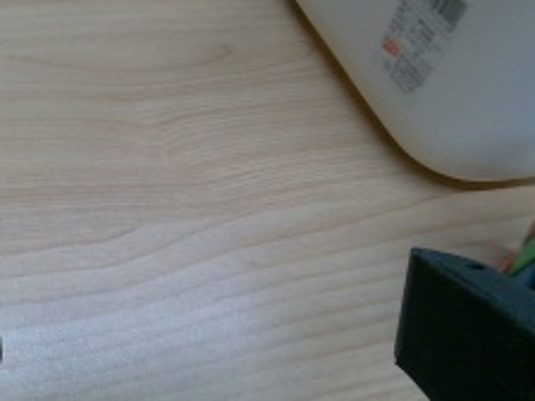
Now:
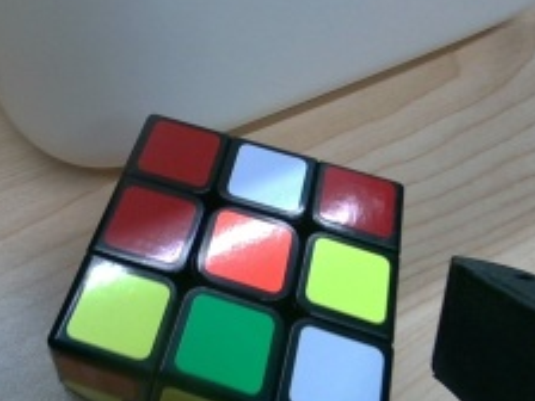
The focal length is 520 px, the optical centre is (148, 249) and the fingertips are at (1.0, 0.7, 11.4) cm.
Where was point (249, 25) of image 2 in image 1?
out of view
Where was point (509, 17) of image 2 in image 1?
out of view
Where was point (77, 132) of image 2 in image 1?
[472, 141]
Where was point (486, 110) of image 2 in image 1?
out of view
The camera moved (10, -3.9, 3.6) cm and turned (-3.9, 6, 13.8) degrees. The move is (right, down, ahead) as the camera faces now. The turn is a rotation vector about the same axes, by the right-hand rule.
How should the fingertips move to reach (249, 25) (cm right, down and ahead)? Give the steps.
In image 1: out of view, so can't triangulate
Depth ~ 13.4 cm
Right of the camera = (x - centre x) * depth / focal length = (249 - 148) * 13.4 / 520 = 2.6 cm
Down from the camera = (y - centre y) * depth / focal length = (25 - 249) * 13.4 / 520 = -5.8 cm
Offset = (right, down, depth) - fingertips = (2.6, -5.8, 13.4) - (1.0, 0.7, 11.4) = (1.6, -6.5, 2.0) cm
Would closing now pinch that exact spot? no
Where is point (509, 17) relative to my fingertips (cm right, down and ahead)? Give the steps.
In image 1: out of view, so can't triangulate
Depth ~ 21.8 cm
Right of the camera ~ 15.3 cm
Down from the camera ~ -9.8 cm
Offset = (right, down, depth) - fingertips = (15.3, -9.8, 21.8) - (1.0, 0.7, 11.4) = (14.3, -10.5, 10.4) cm
Would closing now pinch that exact spot? no
